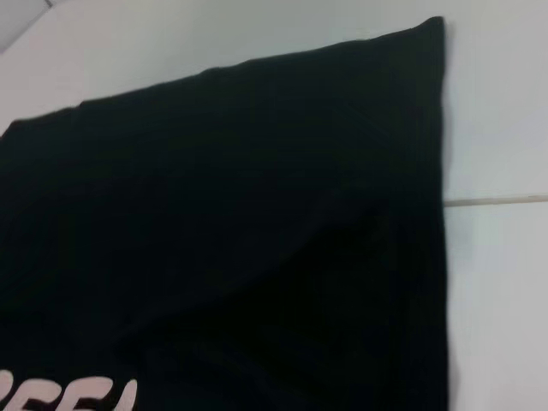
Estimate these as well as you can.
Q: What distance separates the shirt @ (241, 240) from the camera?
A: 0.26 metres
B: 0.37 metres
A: B
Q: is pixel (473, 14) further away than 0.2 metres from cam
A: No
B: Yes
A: B
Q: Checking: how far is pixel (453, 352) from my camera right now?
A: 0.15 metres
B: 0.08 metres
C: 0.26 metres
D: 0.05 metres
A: C
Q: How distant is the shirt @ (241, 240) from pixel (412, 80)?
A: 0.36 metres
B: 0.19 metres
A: B
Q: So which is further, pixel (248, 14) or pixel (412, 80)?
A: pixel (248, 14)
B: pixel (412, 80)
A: A
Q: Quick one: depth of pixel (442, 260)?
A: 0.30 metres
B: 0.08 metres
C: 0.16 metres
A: A
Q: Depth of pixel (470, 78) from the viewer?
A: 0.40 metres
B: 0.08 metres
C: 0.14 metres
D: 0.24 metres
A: A
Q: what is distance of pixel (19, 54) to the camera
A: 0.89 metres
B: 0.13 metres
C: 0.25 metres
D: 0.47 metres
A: A
